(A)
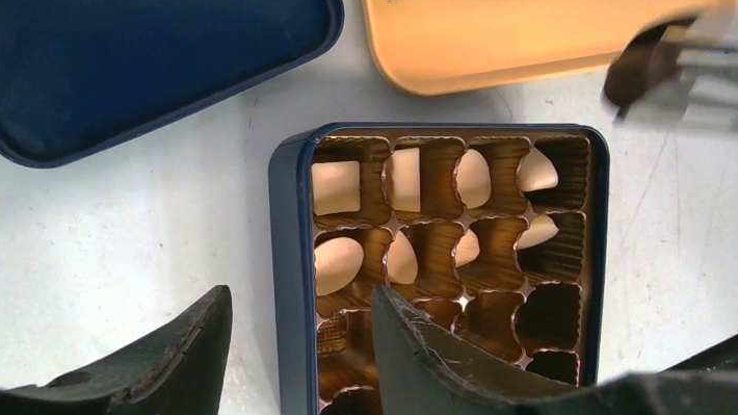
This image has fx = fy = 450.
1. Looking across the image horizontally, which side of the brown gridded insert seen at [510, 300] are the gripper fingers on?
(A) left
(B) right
A
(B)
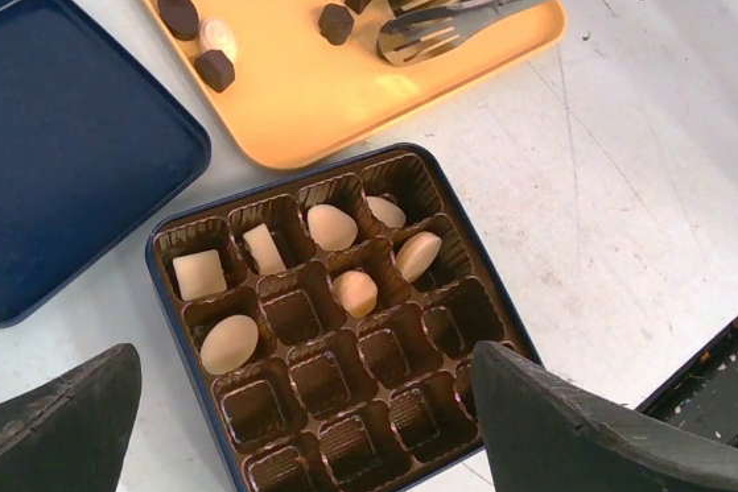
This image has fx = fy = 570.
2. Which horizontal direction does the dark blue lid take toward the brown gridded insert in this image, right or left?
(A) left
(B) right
B
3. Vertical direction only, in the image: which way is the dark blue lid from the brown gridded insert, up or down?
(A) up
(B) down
A
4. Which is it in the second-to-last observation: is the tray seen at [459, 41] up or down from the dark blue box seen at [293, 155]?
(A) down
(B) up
B
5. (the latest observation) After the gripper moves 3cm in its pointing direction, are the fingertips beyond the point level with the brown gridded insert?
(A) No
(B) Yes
A
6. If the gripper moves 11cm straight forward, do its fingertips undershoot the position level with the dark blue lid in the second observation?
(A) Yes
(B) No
A
